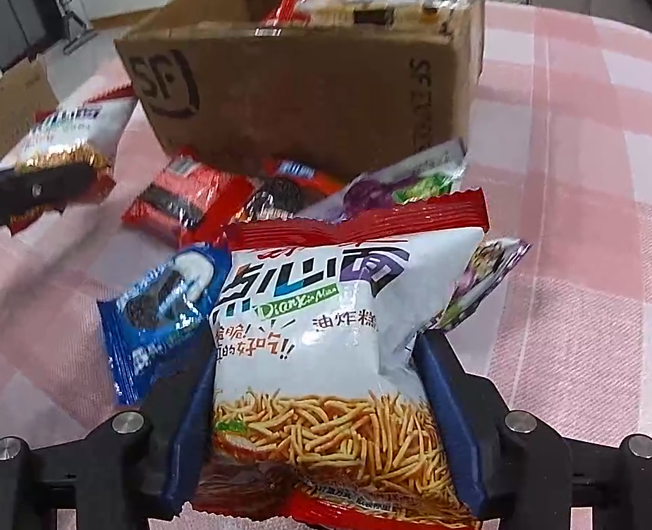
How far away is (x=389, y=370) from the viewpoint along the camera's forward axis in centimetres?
9.7

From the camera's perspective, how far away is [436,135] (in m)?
0.20

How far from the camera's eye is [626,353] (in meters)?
0.18

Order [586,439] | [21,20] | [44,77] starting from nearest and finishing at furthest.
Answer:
[586,439], [44,77], [21,20]

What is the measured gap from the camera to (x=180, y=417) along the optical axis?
79 mm

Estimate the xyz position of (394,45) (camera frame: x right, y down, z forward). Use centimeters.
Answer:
(3.1, -9.7, 17.3)

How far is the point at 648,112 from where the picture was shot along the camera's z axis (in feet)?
0.96

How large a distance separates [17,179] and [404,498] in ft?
0.82

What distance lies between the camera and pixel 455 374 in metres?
0.09

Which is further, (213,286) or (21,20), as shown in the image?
(21,20)

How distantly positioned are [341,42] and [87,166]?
0.573ft

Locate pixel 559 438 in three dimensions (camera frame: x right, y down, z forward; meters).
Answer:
(0.045, 0.034, 0.070)

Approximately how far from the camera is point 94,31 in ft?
8.45

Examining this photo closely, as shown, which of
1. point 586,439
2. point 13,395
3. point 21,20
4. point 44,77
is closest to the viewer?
point 586,439

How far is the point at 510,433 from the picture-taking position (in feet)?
0.24

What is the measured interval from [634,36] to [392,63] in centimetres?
46.2

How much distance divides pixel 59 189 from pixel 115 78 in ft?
1.11

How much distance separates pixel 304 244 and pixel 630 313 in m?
0.19

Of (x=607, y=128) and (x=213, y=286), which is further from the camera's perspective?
(x=607, y=128)

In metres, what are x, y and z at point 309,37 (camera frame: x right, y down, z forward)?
(-0.008, -0.109, 0.187)

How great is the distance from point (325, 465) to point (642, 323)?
0.658 feet

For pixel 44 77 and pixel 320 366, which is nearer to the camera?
pixel 320 366

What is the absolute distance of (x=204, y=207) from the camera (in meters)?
0.25
